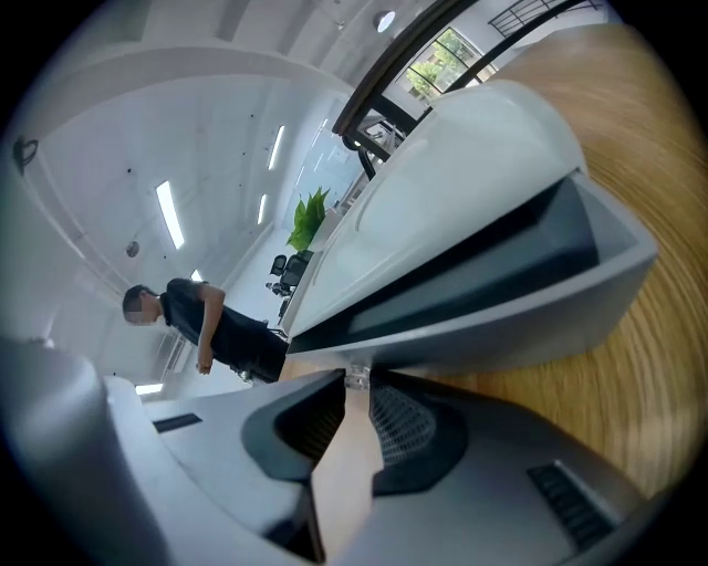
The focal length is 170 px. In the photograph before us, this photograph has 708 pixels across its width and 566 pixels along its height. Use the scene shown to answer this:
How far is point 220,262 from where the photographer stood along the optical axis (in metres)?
4.359

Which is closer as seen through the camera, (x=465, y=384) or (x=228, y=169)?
(x=465, y=384)

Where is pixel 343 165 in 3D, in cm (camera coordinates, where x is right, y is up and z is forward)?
(-36.5, 337.3, 411.4)

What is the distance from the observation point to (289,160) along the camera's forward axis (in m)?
4.184

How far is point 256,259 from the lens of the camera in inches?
197.46

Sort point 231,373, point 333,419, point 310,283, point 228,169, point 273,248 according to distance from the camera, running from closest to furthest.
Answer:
point 333,419
point 310,283
point 228,169
point 231,373
point 273,248

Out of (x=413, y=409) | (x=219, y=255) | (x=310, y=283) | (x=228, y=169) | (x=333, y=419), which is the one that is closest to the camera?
(x=413, y=409)

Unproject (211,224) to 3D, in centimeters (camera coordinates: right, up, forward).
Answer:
(-372.7, 154.8, 338.1)

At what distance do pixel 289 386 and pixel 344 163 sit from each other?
208.18 inches

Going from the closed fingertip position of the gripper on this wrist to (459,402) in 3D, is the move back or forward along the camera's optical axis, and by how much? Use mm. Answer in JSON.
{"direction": "back", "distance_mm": 54}

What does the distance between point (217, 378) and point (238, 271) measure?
3.182 m

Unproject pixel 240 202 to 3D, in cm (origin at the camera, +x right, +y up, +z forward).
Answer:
(-346.5, 245.9, 412.4)

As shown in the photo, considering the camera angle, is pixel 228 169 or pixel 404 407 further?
pixel 228 169

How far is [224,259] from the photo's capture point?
14.600 feet

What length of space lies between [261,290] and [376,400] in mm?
5441

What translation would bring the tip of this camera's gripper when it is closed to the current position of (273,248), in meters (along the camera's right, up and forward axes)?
(-2.852, 1.324, 5.266)

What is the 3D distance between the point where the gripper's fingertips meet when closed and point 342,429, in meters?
0.106

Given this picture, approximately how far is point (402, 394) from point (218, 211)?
17.276 feet

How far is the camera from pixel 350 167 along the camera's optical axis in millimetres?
4134

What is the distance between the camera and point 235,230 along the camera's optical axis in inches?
179.55

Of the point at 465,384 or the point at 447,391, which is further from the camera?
the point at 465,384

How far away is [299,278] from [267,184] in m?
4.562

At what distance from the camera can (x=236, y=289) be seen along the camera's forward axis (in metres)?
4.435

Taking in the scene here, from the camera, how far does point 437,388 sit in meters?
0.069

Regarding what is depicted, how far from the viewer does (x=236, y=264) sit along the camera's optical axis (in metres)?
4.582

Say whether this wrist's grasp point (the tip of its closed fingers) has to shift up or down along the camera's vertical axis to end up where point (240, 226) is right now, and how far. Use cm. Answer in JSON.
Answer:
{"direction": "up", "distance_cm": 202.4}
